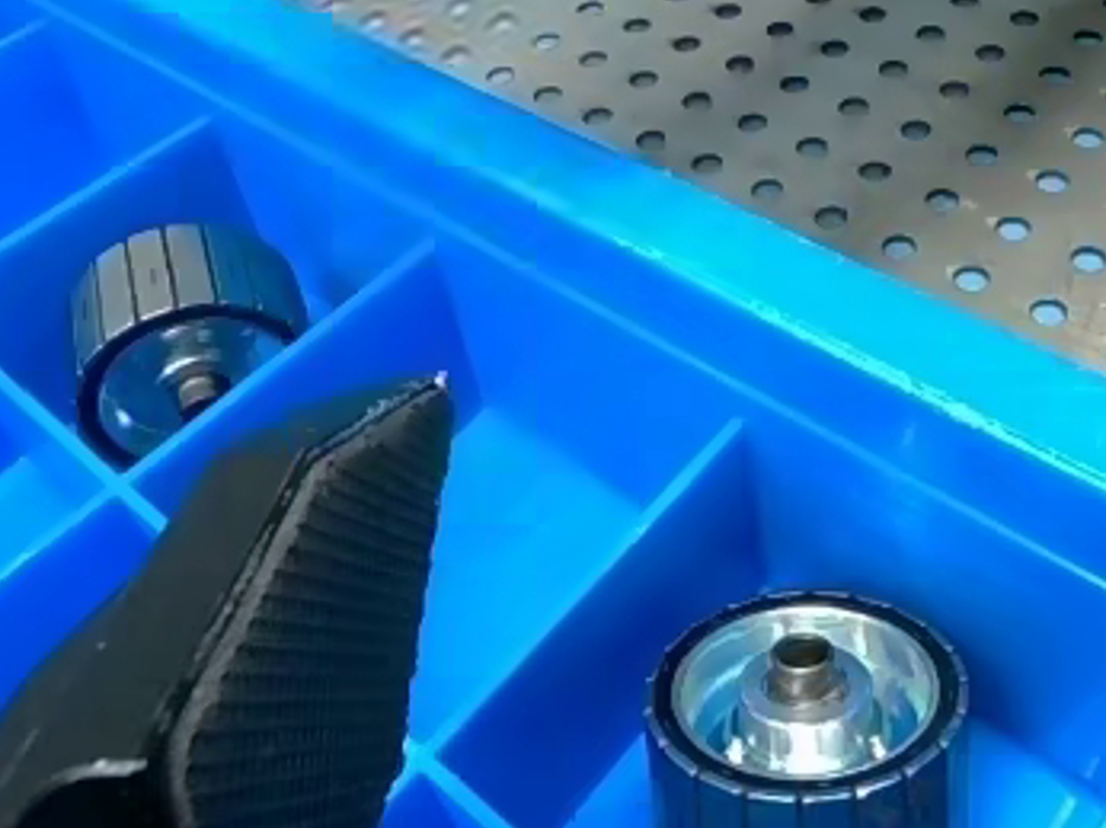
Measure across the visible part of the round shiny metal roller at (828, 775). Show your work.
Actual span ≈ 3.3 cm
Endpoints: (653, 775), (963, 775)
Span in the image = 963 - 653 = 310 px
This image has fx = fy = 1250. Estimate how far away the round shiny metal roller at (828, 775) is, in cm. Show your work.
Depth = focal length * actual span / span in the image = 1250 * 3.3 / 310 = 13.3 cm
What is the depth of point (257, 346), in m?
0.188
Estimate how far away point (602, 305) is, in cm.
15.8
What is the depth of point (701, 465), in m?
0.148
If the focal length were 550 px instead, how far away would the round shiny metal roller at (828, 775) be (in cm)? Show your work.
Depth = focal length * actual span / span in the image = 550 * 3.3 / 310 = 5.9 cm
